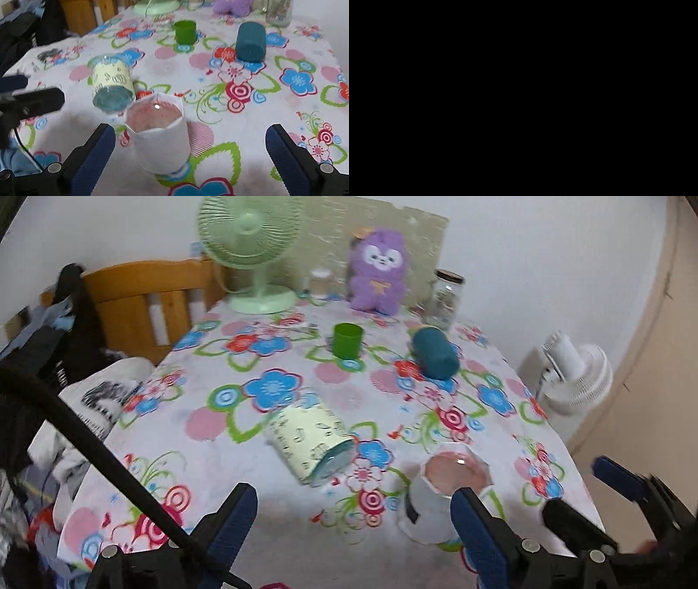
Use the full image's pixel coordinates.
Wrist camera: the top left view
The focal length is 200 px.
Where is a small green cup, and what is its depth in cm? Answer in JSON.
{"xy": [185, 31], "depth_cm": 45.1}
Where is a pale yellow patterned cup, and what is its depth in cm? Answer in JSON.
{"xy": [112, 84], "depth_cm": 26.8}
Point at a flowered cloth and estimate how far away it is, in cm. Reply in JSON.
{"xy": [256, 126], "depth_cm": 27.1}
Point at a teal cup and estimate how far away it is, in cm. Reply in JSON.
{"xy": [251, 42], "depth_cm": 37.7}
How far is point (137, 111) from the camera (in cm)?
20.7
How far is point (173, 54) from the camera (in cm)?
43.8
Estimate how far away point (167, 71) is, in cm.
38.6
